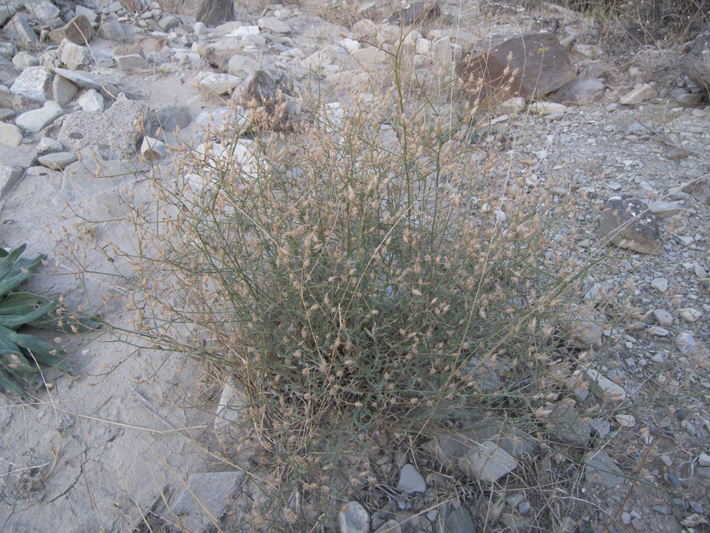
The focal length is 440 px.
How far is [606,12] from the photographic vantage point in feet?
17.0

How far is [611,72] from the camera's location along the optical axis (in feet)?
14.3

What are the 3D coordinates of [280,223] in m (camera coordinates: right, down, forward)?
(-0.26, -0.15, 1.57)

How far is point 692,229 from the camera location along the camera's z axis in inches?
107

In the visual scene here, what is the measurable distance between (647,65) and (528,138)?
1573 millimetres

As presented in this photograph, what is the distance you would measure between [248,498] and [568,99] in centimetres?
433

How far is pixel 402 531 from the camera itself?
170 cm

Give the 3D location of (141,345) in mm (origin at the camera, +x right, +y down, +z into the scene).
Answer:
(-1082, 402, 2232)

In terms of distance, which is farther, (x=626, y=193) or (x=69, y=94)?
(x=69, y=94)

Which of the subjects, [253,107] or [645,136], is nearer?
[253,107]

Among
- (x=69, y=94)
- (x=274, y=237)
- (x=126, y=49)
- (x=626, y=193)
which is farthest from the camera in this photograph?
(x=126, y=49)

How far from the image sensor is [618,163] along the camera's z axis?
130 inches

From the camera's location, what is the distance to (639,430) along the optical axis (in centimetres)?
194

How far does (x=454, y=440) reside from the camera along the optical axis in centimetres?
186

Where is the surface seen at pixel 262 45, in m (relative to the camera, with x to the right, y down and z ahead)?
(-1.19, -2.84, 5.65)

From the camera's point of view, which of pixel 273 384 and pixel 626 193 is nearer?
pixel 273 384

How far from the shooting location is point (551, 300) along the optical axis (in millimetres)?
1604

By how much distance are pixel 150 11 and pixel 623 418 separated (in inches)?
283

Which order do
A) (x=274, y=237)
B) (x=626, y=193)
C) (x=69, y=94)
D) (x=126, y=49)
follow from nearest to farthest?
(x=274, y=237), (x=626, y=193), (x=69, y=94), (x=126, y=49)

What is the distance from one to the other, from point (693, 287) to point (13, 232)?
160 inches

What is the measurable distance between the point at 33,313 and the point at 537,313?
2258 millimetres

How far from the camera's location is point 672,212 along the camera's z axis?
9.18 feet

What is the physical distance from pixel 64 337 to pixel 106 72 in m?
3.36
